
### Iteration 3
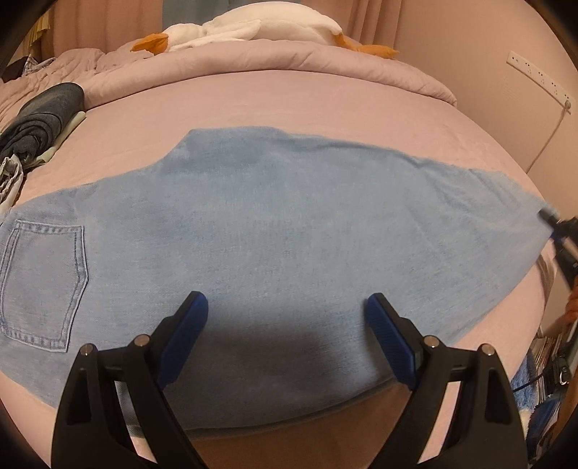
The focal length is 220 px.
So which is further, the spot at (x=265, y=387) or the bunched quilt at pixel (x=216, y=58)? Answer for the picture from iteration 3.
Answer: Farther: the bunched quilt at pixel (x=216, y=58)

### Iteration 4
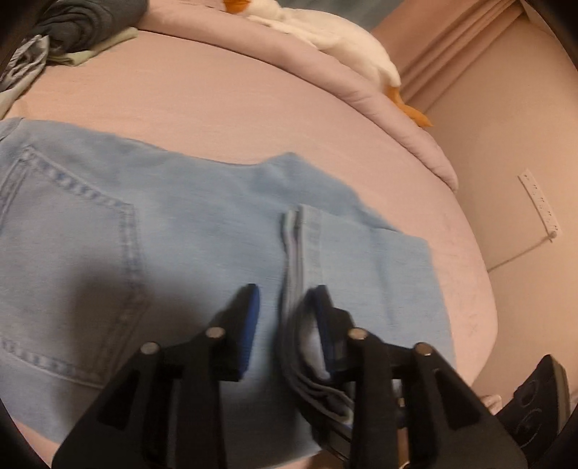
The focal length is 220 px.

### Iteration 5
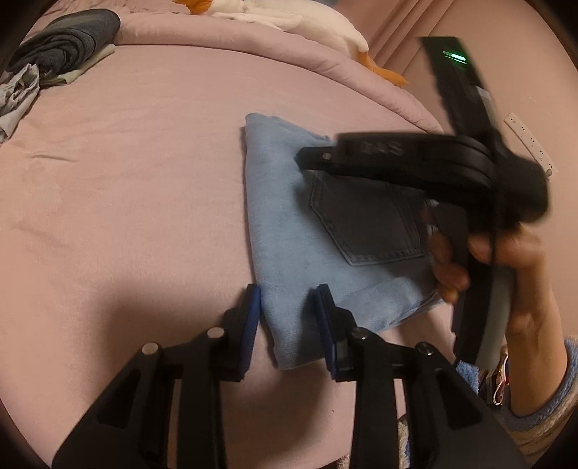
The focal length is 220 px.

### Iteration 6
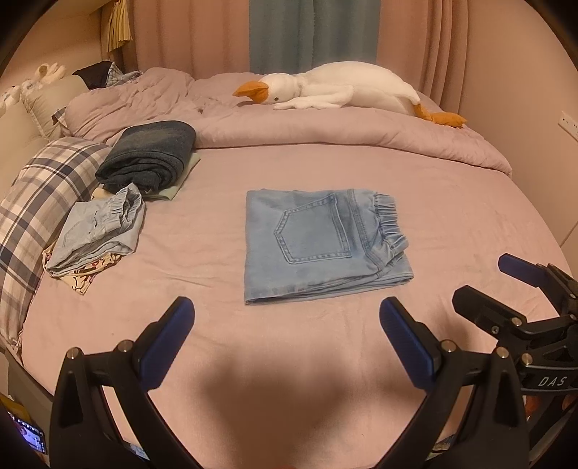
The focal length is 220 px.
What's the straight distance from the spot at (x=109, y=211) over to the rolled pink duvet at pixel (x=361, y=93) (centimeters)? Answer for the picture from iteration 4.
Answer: That's roughly 56.7 centimeters.
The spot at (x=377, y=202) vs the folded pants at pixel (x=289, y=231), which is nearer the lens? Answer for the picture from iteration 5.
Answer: The folded pants at pixel (x=289, y=231) is closer.
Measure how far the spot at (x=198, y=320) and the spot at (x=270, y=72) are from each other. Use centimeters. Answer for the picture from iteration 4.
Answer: approx 42.9 centimeters
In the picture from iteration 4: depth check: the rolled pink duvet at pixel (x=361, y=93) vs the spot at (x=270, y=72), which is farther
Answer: The rolled pink duvet at pixel (x=361, y=93) sits farther back.
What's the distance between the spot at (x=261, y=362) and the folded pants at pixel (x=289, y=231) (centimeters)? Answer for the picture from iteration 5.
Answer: 8.1 centimeters
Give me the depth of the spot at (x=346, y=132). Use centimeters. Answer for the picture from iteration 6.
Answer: The camera is 54.4 centimeters from the spot at (x=346, y=132).
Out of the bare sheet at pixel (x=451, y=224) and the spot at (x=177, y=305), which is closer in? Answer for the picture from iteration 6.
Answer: Closer: the spot at (x=177, y=305)
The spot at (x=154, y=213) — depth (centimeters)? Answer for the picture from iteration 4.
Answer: That's 10.4 centimeters.
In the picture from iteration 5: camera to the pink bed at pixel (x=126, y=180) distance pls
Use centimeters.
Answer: I'd say 12.3 centimeters.
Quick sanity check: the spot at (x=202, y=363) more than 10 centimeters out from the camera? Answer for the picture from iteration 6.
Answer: Yes
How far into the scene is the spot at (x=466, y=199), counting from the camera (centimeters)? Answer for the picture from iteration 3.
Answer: Roughly 19.7 centimeters from the viewpoint.
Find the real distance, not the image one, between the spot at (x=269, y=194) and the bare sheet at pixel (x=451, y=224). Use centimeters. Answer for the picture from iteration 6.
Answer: 36.5 centimeters
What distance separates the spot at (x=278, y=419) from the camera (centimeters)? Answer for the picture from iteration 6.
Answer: It's about 16.9 centimeters away.
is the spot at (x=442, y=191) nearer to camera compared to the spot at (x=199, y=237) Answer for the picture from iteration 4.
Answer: No
